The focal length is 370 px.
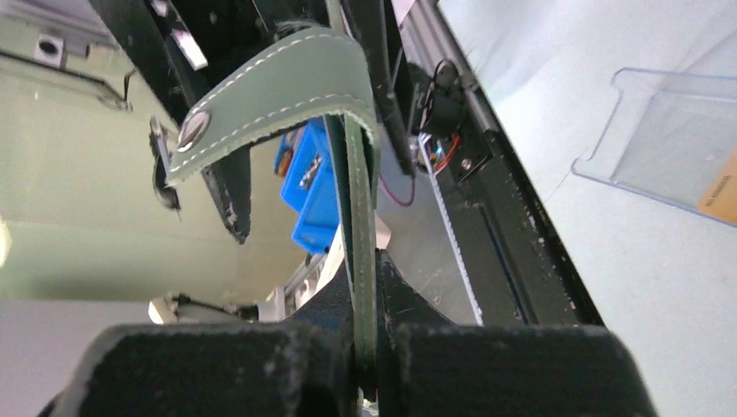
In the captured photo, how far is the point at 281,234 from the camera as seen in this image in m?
1.88

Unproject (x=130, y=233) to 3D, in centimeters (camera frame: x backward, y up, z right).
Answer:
(-158.1, -9.8, -102.6)

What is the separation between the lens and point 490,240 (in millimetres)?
478

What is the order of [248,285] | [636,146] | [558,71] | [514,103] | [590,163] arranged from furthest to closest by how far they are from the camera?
[248,285] > [514,103] > [558,71] > [590,163] > [636,146]

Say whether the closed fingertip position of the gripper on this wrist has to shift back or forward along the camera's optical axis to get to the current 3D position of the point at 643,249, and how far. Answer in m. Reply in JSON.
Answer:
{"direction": "forward", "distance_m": 0.182}

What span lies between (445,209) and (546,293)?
19.8 cm

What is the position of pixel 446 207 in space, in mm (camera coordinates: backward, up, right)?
(-561, 4, 112)

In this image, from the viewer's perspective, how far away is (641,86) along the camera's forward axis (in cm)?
35.1

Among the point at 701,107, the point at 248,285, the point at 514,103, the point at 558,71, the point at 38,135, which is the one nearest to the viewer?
the point at 701,107

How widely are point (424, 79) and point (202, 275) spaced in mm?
1792

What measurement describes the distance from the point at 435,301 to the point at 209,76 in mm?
454

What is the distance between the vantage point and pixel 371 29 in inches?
5.94

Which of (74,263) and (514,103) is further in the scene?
(74,263)

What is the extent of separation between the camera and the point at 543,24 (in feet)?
1.51

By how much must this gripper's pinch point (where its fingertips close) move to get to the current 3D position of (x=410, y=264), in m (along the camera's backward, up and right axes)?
(-0.469, -0.073, 0.065)

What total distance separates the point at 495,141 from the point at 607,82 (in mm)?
145

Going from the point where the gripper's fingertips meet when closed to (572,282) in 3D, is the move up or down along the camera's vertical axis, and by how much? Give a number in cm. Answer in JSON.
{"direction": "down", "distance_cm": 6.0}

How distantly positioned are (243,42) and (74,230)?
1.73 m

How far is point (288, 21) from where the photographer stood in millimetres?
177

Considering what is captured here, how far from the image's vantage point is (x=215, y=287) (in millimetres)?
2029

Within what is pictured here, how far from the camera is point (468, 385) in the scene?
0.102 ft

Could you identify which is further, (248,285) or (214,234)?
(248,285)

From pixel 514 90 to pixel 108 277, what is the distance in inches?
77.50

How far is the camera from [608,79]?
379 millimetres

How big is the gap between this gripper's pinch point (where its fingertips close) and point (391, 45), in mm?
104

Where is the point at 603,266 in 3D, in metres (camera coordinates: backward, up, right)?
(-0.359, -0.054, 0.225)

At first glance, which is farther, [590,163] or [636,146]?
[590,163]
